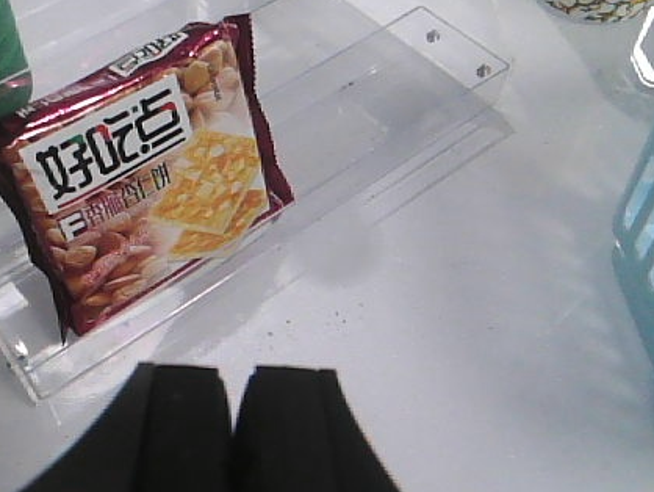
- To slip past the maroon packet at (136, 173) without contact, should the gripper travel along the right or left part of the frame?
- right
- To push the maroon packet at (136, 173) off the nearer of the photo's left and right edges, which side of it do I poke, left or right?
- right
